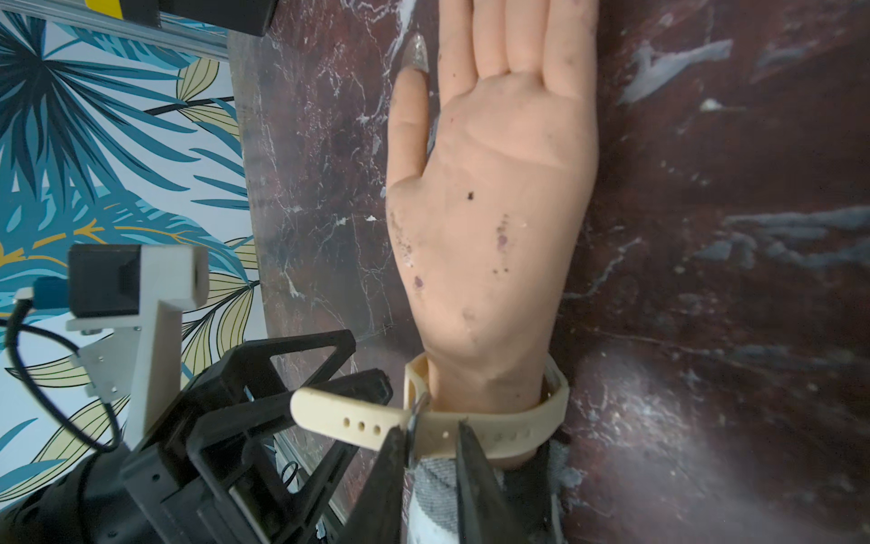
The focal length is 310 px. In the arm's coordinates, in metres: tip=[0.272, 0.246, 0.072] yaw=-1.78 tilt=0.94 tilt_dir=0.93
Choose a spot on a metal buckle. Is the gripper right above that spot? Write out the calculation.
Metal buckle: at (414, 414)
Going straight down, the gripper lands at: (429, 442)
Gap right in the image ≈ -0.004 m
Gap up in the image ≈ 0.007 m
Image right, in the arm's axes = (cos(yaw), sin(yaw)) = (cos(-1.78), sin(-1.78)) = (-0.208, -0.978)
Image up, in the arm's axes = (-sin(yaw), cos(yaw)) = (0.978, -0.208)
Move = gap right × image right + gap up × image up = -0.004 × (-0.208, -0.978) + 0.007 × (0.978, -0.208) = (0.008, 0.002) m
Goal = tip + move = (0.272, 0.246) + (0.008, 0.002) = (0.280, 0.248) m
Length of the move = √(0.008² + 0.002²) = 0.008 m
Lined up (within 0.02 m)? 0.008 < 0.02, so yes
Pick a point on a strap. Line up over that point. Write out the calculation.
Strap: at (340, 416)
Going straight down, the gripper lands at: (429, 442)
Gap right in the image ≈ -0.022 m
Gap up in the image ≈ 0.004 m
Image right, in the arm's axes = (cos(yaw), sin(yaw)) = (cos(-1.78), sin(-1.78)) = (-0.208, -0.978)
Image up, in the arm's axes = (-sin(yaw), cos(yaw)) = (0.978, -0.208)
Move = gap right × image right + gap up × image up = -0.022 × (-0.208, -0.978) + 0.004 × (0.978, -0.208) = (0.008, 0.021) m
Goal = tip + move = (0.272, 0.246) + (0.008, 0.021) = (0.280, 0.267) m
Length of the move = √(0.008² + 0.021²) = 0.022 m
Already lined up (within 0.02 m)? 0.022 ≥ 0.02, so no
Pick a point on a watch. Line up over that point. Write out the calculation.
Watch: at (517, 433)
Going straight down, the gripper lands at: (429, 442)
Gap right in the image ≈ 0.015 m
Gap up in the image ≈ 0.001 m
Image right, in the arm's axes = (cos(yaw), sin(yaw)) = (cos(-1.78), sin(-1.78)) = (-0.208, -0.978)
Image up, in the arm's axes = (-sin(yaw), cos(yaw)) = (0.978, -0.208)
Move = gap right × image right + gap up × image up = 0.015 × (-0.208, -0.978) + 0.001 × (0.978, -0.208) = (-0.002, -0.015) m
Goal = tip + move = (0.272, 0.246) + (-0.002, -0.015) = (0.270, 0.231) m
Length of the move = √((-0.002)² + (-0.015)²) = 0.015 m
Already lined up (within 0.02 m)? 0.015 < 0.02, so yes
